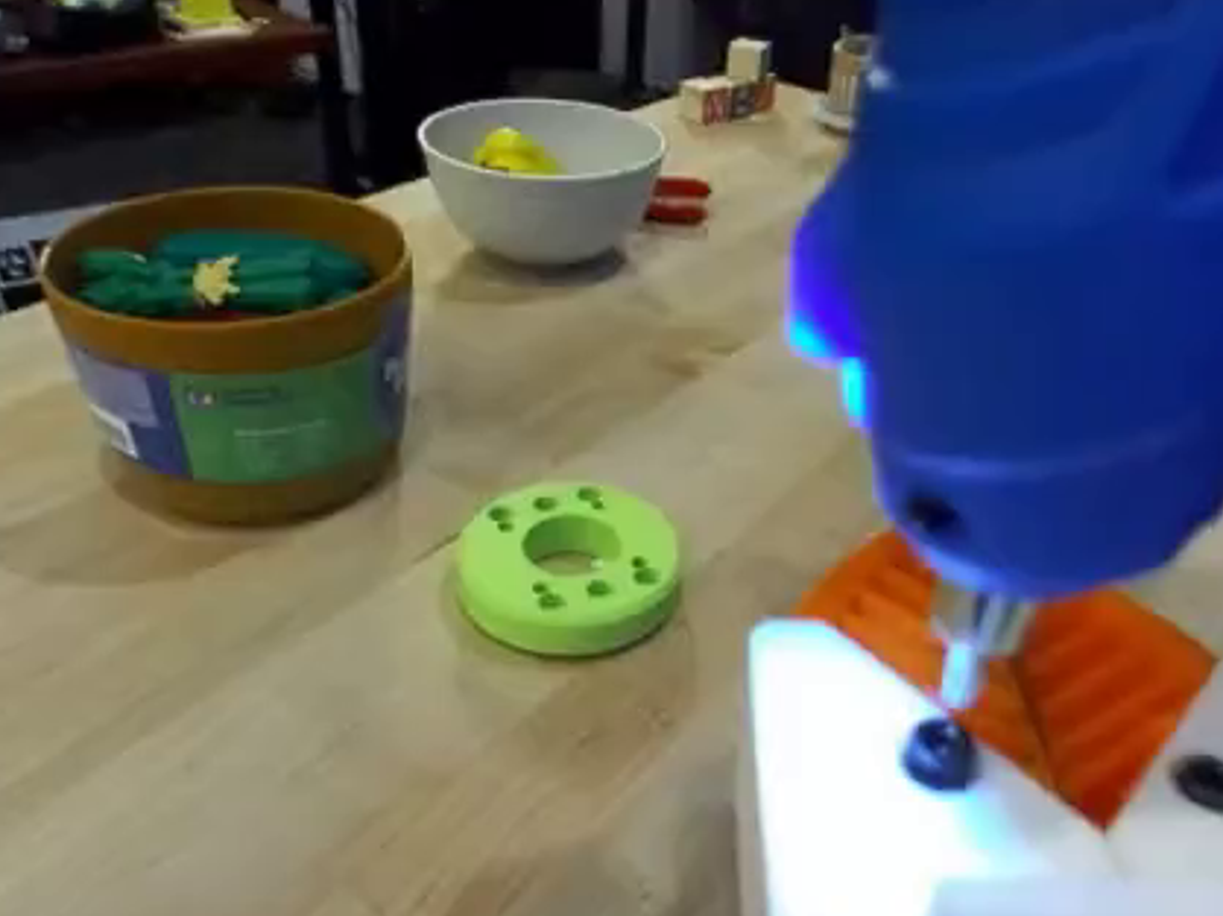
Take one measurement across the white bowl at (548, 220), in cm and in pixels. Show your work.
Actual size ≈ 12.8 cm
Edges: (434, 182), (653, 182)
Apparent size = 653 − 434 = 219 px
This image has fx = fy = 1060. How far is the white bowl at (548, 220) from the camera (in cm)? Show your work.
Depth = focal length × actual size ÷ apparent size = 1060 × 12.8 ÷ 219 = 62.0 cm
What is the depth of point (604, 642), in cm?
39.2
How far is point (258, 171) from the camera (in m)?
3.123
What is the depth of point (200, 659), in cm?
38.1
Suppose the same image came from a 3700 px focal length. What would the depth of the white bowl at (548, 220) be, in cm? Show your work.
Depth = focal length × actual size ÷ apparent size = 3700 × 12.8 ÷ 219 = 216.3 cm
